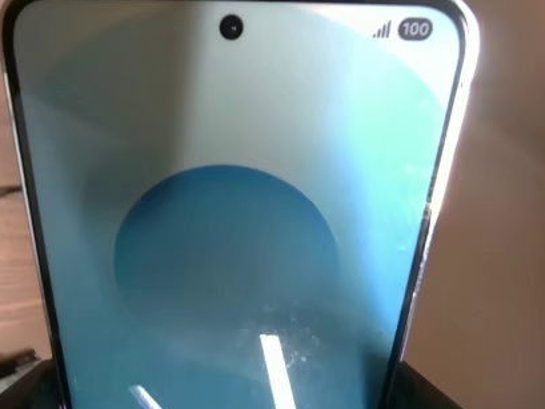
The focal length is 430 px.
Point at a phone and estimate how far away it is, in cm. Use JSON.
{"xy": [236, 116], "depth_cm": 7.1}
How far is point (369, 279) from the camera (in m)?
0.082
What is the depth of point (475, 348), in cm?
79.3
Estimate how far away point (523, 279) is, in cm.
76.8
